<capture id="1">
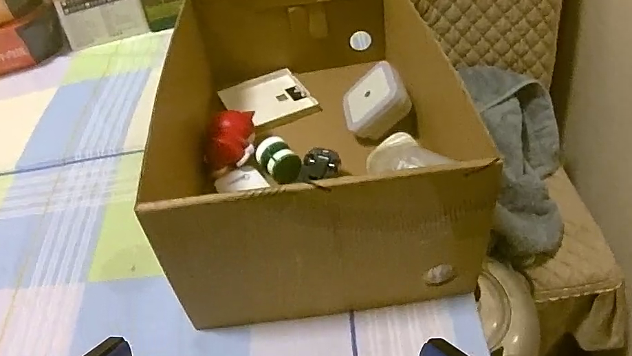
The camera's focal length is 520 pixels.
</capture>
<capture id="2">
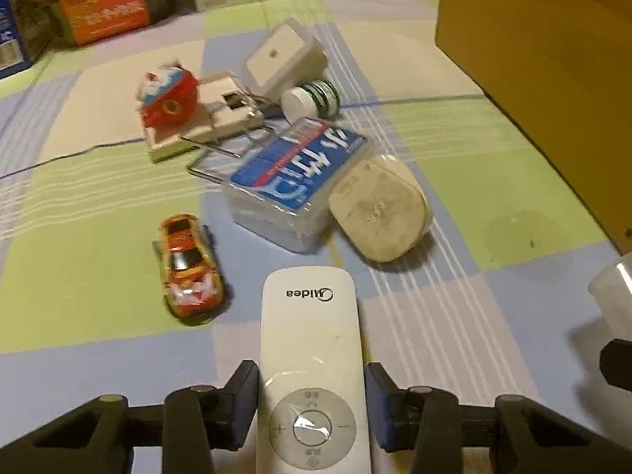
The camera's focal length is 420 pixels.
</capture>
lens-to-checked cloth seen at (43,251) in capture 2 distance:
9 inches
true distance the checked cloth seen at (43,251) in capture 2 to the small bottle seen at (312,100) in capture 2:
8 inches
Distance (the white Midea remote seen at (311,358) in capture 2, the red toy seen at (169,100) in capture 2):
9 inches
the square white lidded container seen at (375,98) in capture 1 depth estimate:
18 inches
